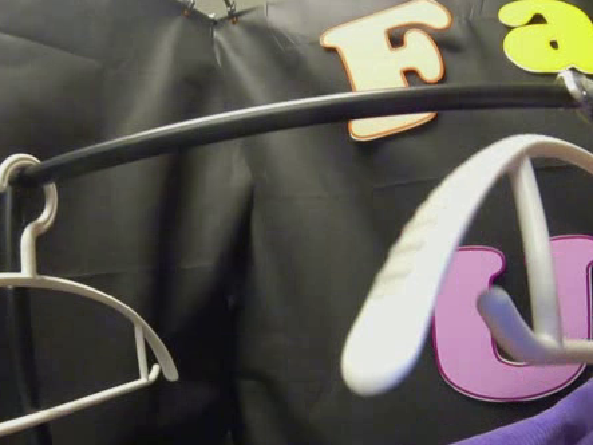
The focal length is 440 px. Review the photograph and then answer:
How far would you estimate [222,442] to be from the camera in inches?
22.96

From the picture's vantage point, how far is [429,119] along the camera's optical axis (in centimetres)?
67.5

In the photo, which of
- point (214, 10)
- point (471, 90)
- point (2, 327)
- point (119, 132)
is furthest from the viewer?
point (214, 10)

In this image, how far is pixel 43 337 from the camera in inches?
14.70

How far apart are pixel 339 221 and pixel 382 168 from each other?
0.12 metres

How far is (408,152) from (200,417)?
1.887 ft

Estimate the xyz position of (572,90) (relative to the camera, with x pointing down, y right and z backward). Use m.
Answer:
(-0.095, 0.161, -0.203)

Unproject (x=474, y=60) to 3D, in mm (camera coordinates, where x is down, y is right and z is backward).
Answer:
(-336, 315, -669)

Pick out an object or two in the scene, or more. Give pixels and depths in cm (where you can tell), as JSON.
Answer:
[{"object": "black rail", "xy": [347, 111], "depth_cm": 21.7}, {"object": "white hanger", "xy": [520, 244]}]

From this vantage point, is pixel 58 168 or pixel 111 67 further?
pixel 111 67

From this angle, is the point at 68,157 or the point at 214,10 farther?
the point at 214,10

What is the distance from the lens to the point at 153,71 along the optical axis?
26.58 inches

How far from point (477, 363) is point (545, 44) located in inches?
25.09

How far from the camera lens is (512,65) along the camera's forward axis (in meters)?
0.64

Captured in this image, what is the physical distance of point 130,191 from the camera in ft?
1.81

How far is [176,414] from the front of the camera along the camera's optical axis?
51.3 centimetres

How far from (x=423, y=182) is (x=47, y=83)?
0.57 m

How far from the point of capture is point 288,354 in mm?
672
